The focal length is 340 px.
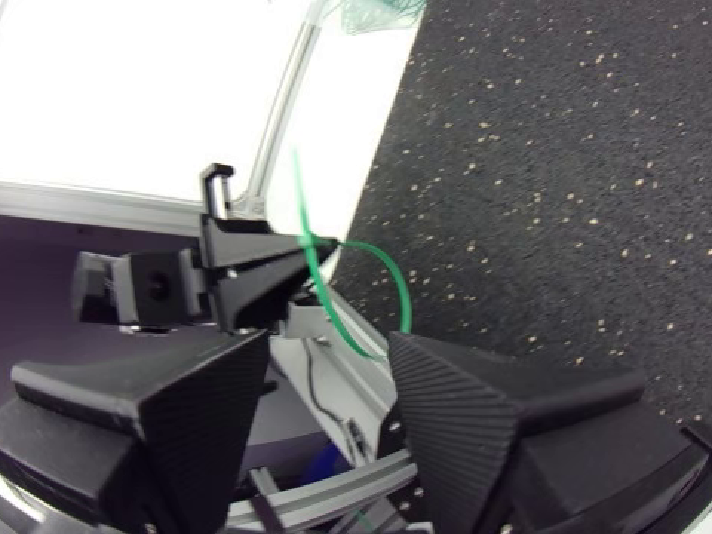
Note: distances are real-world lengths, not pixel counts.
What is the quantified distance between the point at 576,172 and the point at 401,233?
22.9 centimetres

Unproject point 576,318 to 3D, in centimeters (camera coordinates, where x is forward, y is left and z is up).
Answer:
(25.3, -19.8, -4.8)

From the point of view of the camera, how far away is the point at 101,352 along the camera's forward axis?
1.377 m

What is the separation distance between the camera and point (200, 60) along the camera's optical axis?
56.4 centimetres

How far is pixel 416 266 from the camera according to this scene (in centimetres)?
40.4

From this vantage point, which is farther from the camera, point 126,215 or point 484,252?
point 126,215

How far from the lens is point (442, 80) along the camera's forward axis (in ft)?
1.225

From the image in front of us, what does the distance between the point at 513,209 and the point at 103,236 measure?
2873mm

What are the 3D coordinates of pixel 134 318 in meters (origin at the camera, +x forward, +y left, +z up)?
(0.171, 0.133, -0.033)

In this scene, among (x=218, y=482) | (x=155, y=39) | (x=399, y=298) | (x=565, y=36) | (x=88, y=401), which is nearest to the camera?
(x=88, y=401)

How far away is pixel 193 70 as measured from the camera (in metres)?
0.567

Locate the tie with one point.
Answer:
[307,224]

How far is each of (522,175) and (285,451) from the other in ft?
4.724

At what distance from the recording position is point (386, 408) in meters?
0.397

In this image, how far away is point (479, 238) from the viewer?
1.107 ft

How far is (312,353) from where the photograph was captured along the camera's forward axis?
1.921 feet

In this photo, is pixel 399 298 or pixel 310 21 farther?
pixel 310 21

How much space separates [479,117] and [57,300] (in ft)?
7.593
